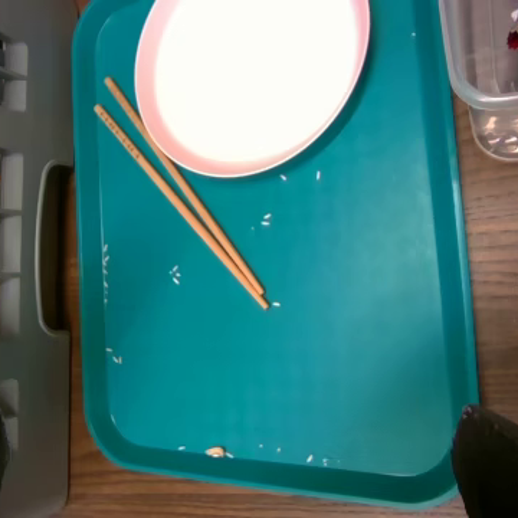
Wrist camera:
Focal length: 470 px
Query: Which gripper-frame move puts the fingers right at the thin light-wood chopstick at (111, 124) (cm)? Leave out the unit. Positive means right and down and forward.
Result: (-10.5, -0.7, 35.0)
